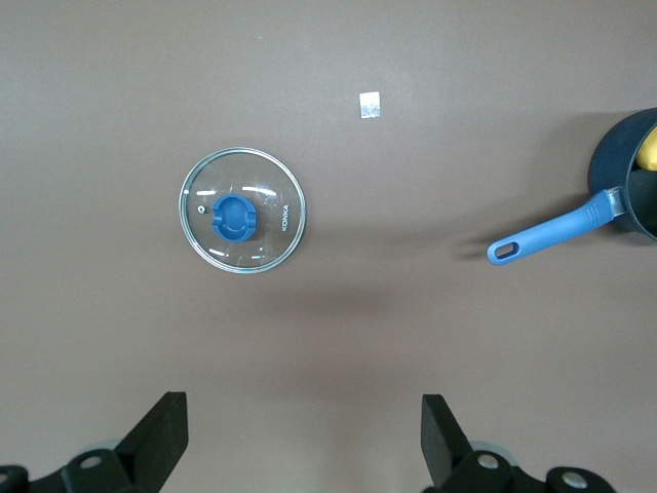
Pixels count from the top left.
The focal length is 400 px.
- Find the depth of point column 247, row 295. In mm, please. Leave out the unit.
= 569
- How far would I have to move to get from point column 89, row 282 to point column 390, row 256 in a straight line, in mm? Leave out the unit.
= 431
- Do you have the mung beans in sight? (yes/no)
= No
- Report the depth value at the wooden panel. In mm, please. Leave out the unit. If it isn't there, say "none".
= none
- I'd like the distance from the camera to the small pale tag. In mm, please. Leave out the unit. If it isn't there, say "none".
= 508
